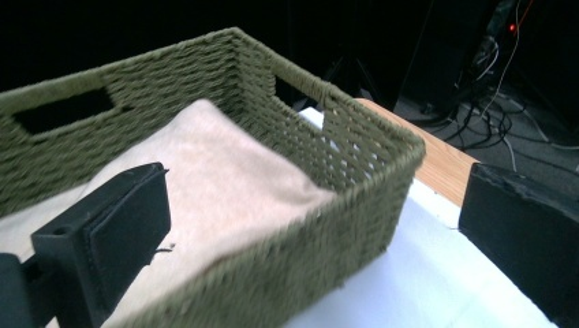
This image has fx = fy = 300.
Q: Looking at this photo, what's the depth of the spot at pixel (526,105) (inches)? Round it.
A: Roughly 59 in
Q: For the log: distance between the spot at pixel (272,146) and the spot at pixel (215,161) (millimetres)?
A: Roughly 81 mm
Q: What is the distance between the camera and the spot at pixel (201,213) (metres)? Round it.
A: Roughly 0.27 m
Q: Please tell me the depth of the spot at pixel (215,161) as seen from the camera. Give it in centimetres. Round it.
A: Roughly 30 cm
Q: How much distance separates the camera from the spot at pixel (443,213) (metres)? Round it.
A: Roughly 0.28 m
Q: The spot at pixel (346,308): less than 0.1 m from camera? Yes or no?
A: No
